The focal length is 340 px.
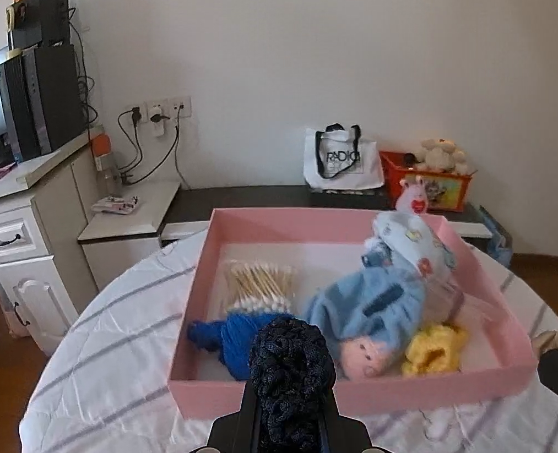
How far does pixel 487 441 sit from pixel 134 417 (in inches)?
15.99

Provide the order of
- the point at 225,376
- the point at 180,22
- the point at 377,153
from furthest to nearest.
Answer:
the point at 377,153 → the point at 180,22 → the point at 225,376

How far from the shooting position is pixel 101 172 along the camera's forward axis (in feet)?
5.037

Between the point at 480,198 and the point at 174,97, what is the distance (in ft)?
5.268

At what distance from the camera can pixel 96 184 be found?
150.2 centimetres

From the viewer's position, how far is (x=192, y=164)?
161.4cm

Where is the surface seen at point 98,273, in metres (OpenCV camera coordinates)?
(-0.808, 0.174, 1.400)

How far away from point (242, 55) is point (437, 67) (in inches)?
33.38

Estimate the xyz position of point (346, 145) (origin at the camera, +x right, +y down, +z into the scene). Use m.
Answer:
(0.297, -0.377, 1.532)

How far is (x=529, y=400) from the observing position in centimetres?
32.2

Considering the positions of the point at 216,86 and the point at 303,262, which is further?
the point at 216,86

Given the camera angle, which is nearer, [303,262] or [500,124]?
[303,262]

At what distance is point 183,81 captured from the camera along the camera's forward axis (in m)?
1.410

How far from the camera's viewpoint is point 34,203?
105.8cm

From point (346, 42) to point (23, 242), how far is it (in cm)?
152.8

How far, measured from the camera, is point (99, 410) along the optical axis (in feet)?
1.032

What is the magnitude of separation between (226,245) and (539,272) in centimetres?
215.4

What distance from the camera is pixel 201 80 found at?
140.9 centimetres

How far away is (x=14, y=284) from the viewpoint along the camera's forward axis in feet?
3.962

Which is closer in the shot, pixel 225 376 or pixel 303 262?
pixel 225 376

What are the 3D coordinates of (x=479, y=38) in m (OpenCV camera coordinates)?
(0.889, -0.935, 1.244)

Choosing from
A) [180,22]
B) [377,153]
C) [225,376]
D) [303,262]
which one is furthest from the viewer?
[377,153]

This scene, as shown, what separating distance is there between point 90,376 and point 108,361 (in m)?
0.033
